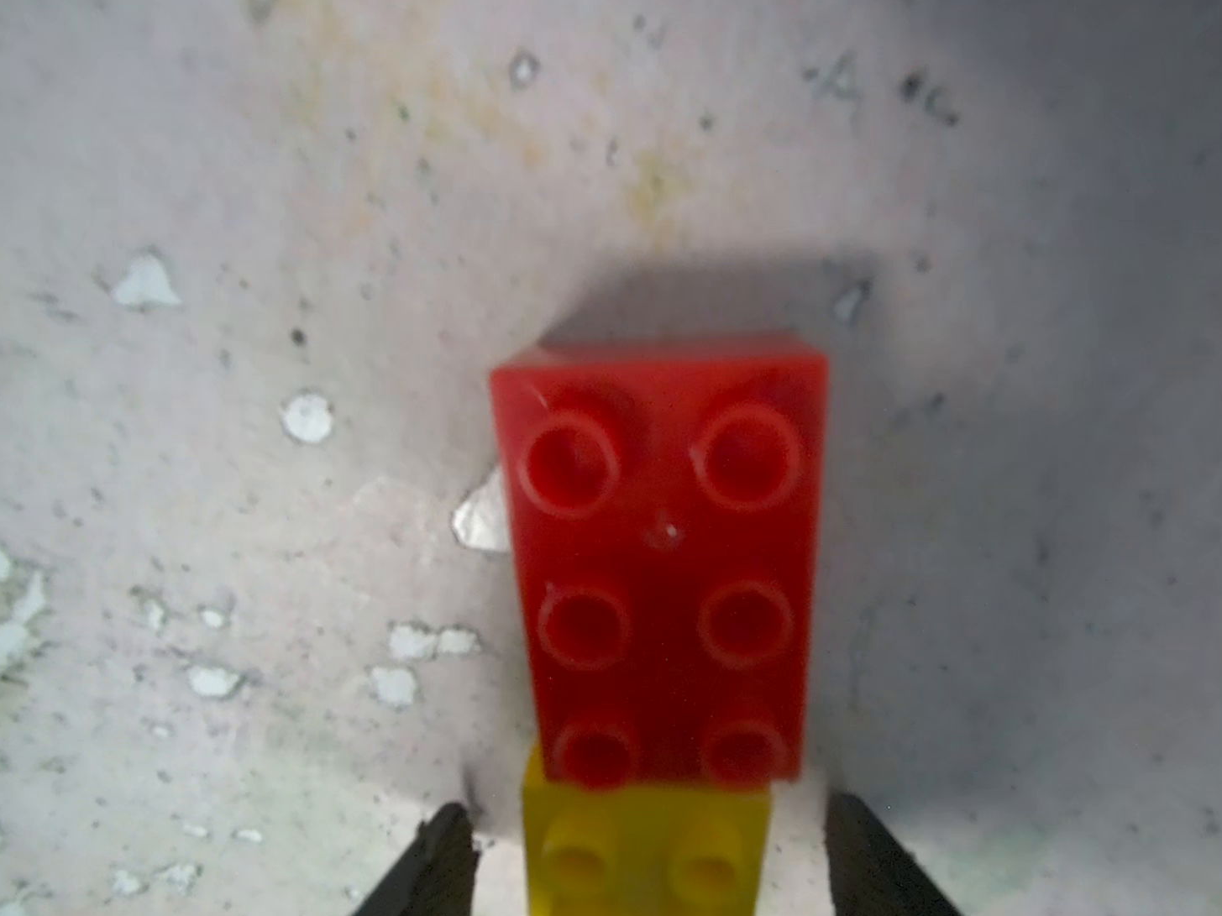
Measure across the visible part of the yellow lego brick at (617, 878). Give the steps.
True span ≈ 3.1 cm
Endpoints: (527, 866), (756, 898)
Span in the image = √((756 − 527)² + (898 − 866)²) = 231 px
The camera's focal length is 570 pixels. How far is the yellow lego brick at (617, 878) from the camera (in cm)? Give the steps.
Distance from the camera = focal length × true span / span in the image = 570 × 3.1 / 231 = 7.6 cm
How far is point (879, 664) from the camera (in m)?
0.085
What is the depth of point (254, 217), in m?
0.069
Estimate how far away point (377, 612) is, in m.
0.086
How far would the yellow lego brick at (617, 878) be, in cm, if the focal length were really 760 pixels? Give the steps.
Distance from the camera = focal length × true span / span in the image = 760 × 3.1 / 231 = 10.2 cm
